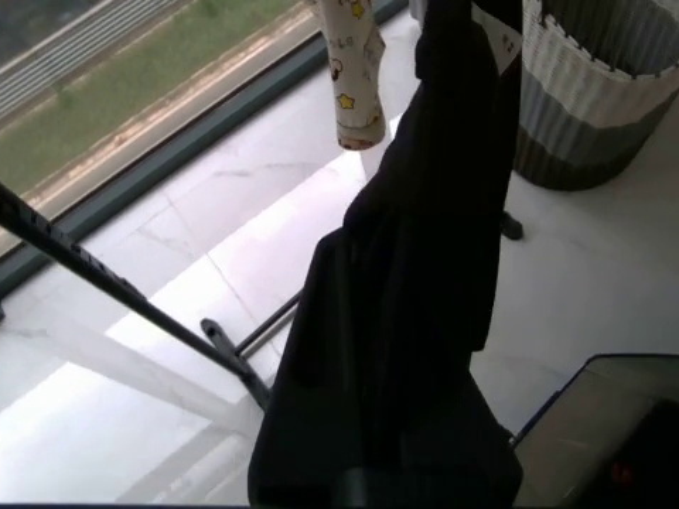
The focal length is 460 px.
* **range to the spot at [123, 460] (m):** 1.046
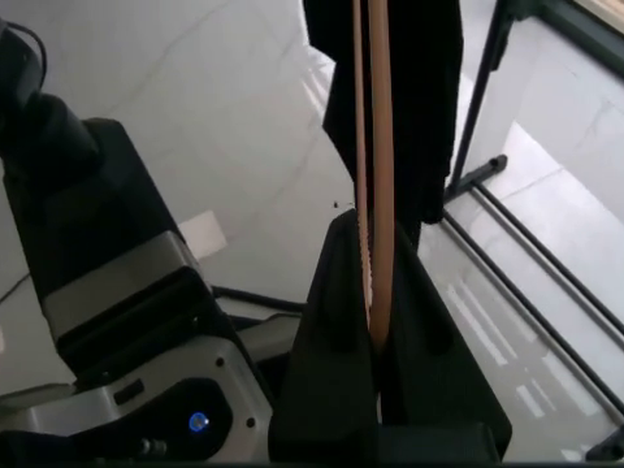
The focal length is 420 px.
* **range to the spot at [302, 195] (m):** 1.278
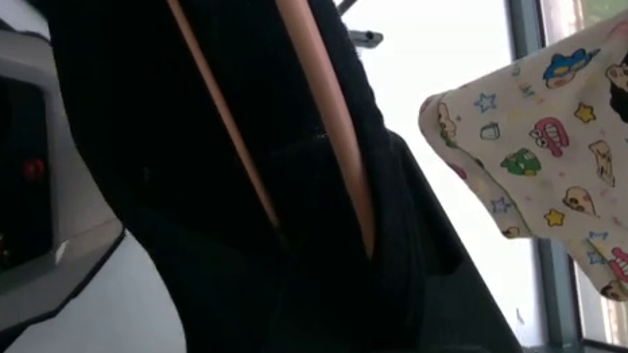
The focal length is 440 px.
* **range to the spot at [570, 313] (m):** 1.348
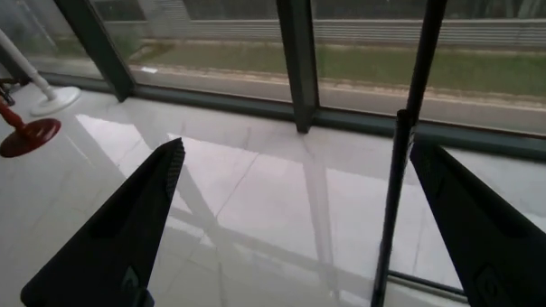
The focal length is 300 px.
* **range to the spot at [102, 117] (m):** 1.831
